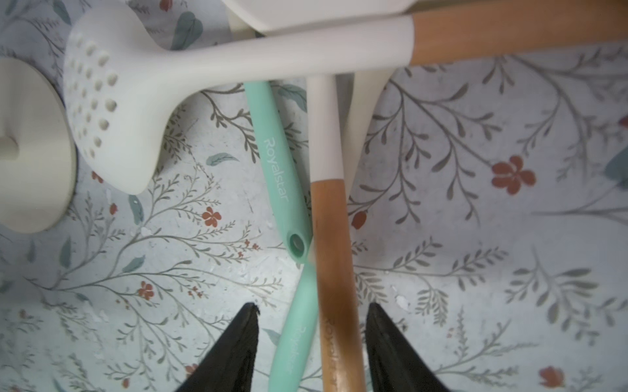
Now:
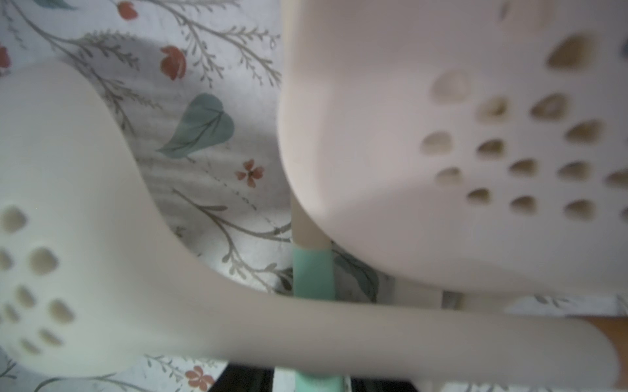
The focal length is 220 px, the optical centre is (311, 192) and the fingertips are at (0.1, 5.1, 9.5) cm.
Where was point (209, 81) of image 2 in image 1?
[185, 4]
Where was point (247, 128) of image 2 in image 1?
[209, 23]
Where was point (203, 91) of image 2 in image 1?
[183, 10]
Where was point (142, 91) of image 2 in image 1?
[152, 26]
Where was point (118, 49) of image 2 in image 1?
[138, 6]
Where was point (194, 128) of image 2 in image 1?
[182, 36]
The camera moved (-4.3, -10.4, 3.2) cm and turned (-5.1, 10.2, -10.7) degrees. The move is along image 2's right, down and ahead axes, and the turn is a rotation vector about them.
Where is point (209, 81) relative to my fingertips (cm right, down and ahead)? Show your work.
In image 1: (185, 4)
Lens distortion: small
With the camera's turn undone = (185, 4) rotated by (5.1, -10.2, 10.7) degrees = (160, -90)
Parallax in y = -90 - 81 = -171 px
Pixels from centre = -90 - 192 = -282 px
Depth = (focal length * move down - pixels from centre * move ahead) / parallax = (220 * (-10.4) - (-282) * 3.2) / (-171) = (-2288 - (-902.4)) / (-171) = -1385.6 / (-171) = 8.1 cm
Right of the camera: about -3.8 cm
Down from the camera: about -3.8 cm
From the fingertips = (right, down, depth) - fingertips = (-3.8, -3.8, 8.1) - (0.1, 5.1, 9.5) = (-3.9, -8.9, -1.4) cm
Between the fingers? no
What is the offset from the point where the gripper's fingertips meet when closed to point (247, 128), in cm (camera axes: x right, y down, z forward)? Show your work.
In image 1: (209, 23)
Lens distortion: small, but non-square pixels can throw off triangulation
Depth: about 9.0 cm
Right of the camera: about -2.6 cm
Down from the camera: about -2.4 cm
From the fingertips = (right, down, depth) - fingertips = (-2.6, -2.4, 9.0) - (0.1, 5.1, 9.5) = (-2.7, -7.5, -0.5) cm
Between the fingers? no
